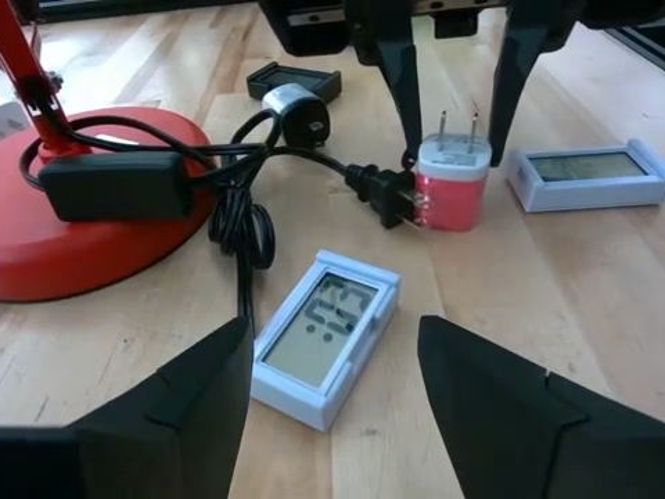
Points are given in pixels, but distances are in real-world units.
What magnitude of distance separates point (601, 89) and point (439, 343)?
29.3 centimetres

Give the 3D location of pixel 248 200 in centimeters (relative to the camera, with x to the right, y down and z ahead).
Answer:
(-3.7, -2.1, 19.3)

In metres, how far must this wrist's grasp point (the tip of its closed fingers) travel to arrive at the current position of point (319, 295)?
0.057

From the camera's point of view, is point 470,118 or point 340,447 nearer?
point 340,447

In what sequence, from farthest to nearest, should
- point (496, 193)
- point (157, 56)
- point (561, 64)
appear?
1. point (157, 56)
2. point (561, 64)
3. point (496, 193)

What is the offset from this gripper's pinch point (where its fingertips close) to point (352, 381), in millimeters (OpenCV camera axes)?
(5, 24, 41)

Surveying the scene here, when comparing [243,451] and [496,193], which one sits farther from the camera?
[496,193]

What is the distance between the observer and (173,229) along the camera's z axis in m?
0.203

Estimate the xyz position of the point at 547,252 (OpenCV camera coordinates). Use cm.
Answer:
(9.1, 0.2, 19.7)

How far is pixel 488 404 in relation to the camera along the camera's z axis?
77 mm

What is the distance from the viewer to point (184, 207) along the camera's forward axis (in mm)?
178

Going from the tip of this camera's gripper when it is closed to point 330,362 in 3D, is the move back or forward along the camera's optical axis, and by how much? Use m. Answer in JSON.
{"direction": "forward", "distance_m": 0.036}

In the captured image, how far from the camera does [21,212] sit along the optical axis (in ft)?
0.637

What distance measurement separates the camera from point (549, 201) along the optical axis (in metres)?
0.212

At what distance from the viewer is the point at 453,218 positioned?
0.206m

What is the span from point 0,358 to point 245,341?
0.138 meters

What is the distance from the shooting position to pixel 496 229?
20.9 cm

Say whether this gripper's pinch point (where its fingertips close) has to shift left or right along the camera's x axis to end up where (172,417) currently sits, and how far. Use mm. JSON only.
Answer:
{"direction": "left", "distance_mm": 23}

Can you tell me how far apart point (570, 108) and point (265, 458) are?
0.901 ft

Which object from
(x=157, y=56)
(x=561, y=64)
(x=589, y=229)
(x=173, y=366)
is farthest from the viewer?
(x=157, y=56)

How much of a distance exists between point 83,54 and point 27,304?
14.42 inches

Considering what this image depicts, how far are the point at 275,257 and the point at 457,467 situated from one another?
0.117 metres

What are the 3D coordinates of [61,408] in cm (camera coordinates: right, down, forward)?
(-9.5, 5.6, 14.9)

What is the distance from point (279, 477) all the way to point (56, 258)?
12.9 cm

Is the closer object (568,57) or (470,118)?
(470,118)

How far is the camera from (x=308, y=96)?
10.01 inches

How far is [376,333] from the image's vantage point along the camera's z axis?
0.522ft
